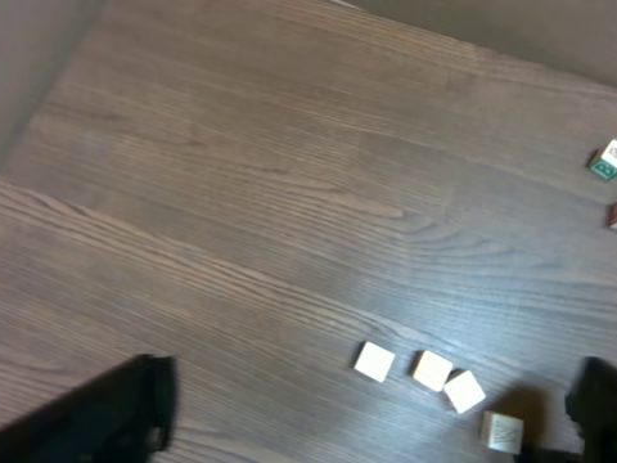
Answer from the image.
<question>Tell me whether the plain pale cube at 374,362 is left or right of the end effector.</question>
<answer>Right.</answer>
<question>How far is the plain pale cube at 374,362 from me, looking through this camera?</question>
<answer>40.8 cm.</answer>
